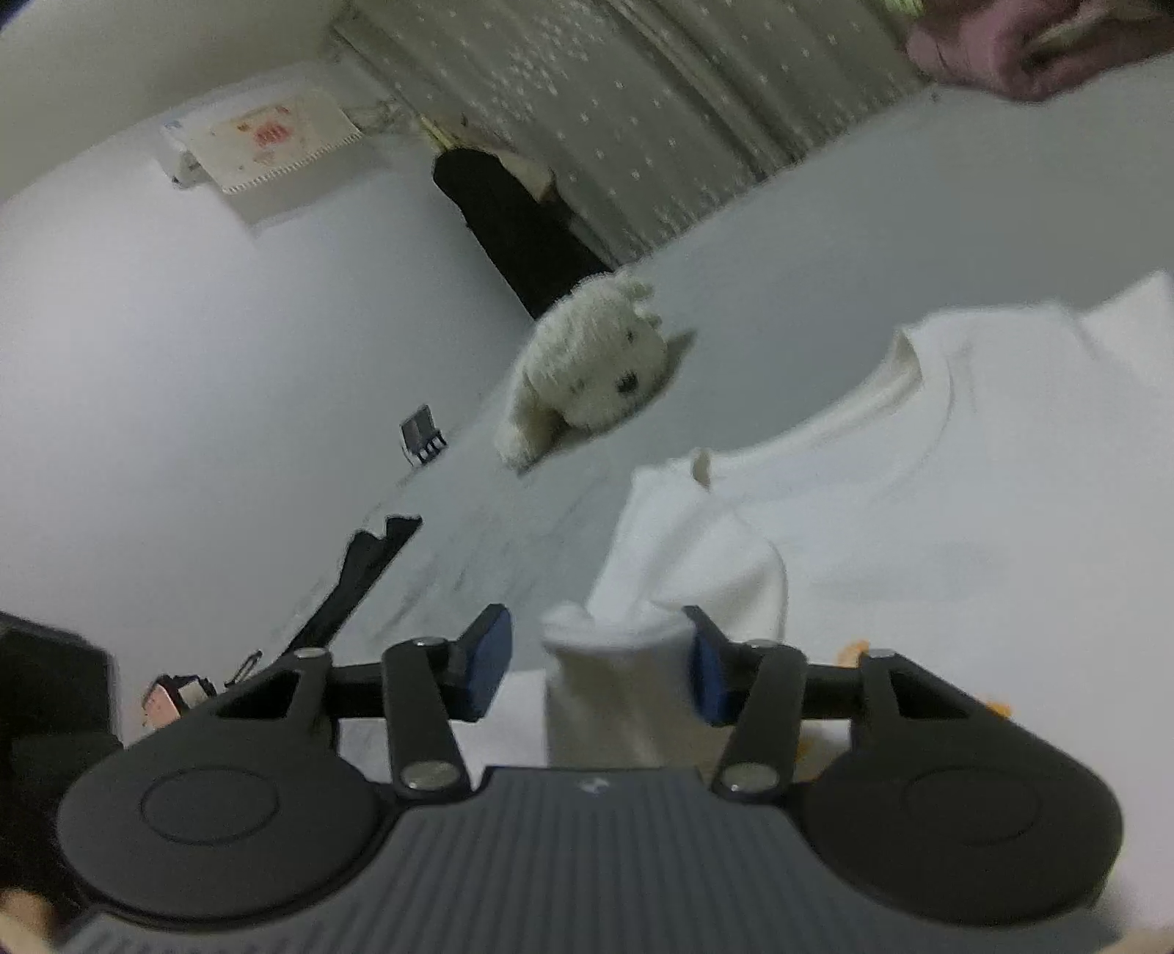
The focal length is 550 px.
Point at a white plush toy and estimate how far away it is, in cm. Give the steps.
Location: (593, 362)
Endpoints: (537, 324), (616, 421)
Apparent size = sqrt((616 - 537)^2 + (421 - 324)^2) = 125 px
True size ≈ 11.6 cm
Depth = focal length * true size / apparent size = 550 * 11.6 / 125 = 51.0 cm
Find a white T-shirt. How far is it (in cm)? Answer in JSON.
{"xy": [976, 514], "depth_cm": 13.7}
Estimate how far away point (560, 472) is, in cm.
48.5
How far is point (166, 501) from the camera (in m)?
1.390
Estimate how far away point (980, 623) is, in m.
0.114
